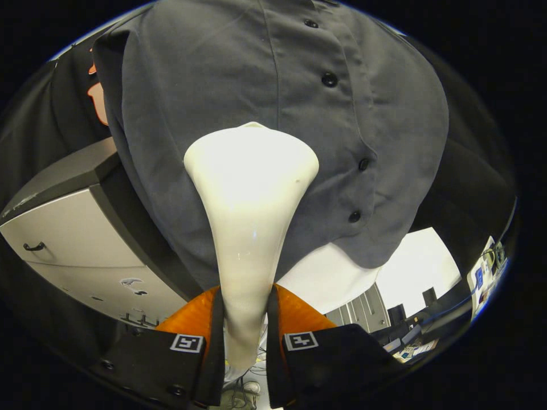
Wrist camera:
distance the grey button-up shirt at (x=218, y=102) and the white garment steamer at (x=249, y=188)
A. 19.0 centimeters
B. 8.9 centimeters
B.
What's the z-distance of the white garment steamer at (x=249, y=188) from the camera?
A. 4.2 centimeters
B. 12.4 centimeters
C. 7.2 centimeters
B.
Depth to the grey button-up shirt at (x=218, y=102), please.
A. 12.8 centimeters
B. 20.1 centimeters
A.
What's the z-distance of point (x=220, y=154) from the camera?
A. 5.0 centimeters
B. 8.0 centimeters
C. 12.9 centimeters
C.
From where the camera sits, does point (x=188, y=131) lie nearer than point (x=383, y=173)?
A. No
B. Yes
B.
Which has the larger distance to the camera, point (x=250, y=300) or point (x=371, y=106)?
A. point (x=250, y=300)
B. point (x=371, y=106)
B.
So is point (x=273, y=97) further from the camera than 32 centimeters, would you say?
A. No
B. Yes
A.
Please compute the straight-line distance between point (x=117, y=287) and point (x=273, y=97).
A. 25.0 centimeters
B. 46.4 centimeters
B.
